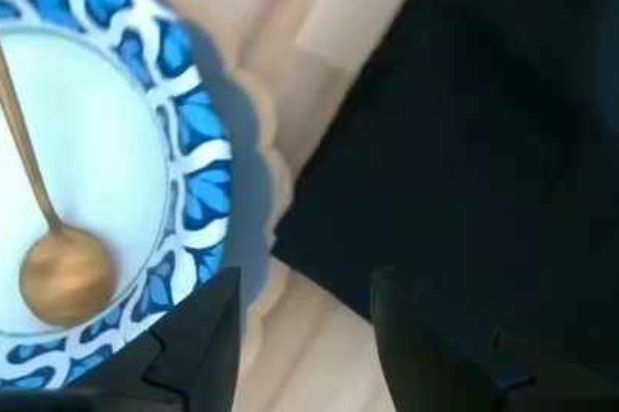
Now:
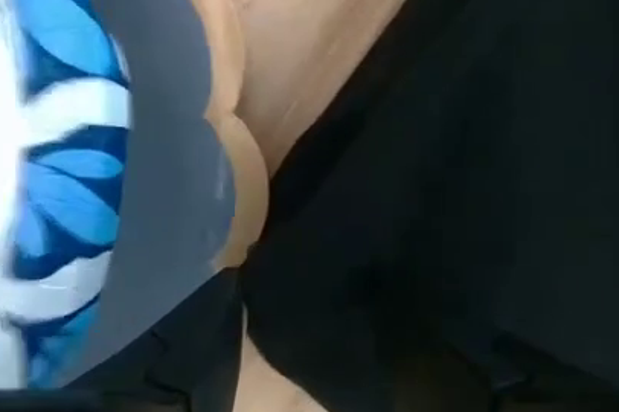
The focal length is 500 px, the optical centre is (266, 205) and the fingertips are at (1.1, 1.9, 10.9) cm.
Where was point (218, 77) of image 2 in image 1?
[265, 127]
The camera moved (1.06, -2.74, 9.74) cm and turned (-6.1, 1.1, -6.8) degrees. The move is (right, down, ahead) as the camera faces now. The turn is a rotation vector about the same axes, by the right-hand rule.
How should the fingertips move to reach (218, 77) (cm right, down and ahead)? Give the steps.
In image 1: (265, 127)
Lens distortion: small
Without the rotation = (265, 127) rotated by (6.1, -1.1, 6.8) degrees = (268, 71)
Shift in x = 268 - 218 = 50 px
Pixels from centre = 268 - 266 = 2 px
Depth = (focal length · move right - pixels from centre · move ahead) / shift = (500 · 1.06 - 2 · 9.74) / 50 = (530 - 19.48) / 50 = 510.52 / 50 = 10.2 cm
Right of the camera = (x - centre x) · depth / focal length = (218 - 266) · 10.2 / 500 = -1.0 cm
Down from the camera = (y - centre y) · depth / focal length = (77 - 205) · 10.2 / 500 = -2.6 cm
Offset = (right, down, depth) - fingertips = (-1.0, -2.6, 10.2) - (1.1, 1.9, 10.9) = (-2.1, -4.5, -0.7) cm
Between the fingers? no
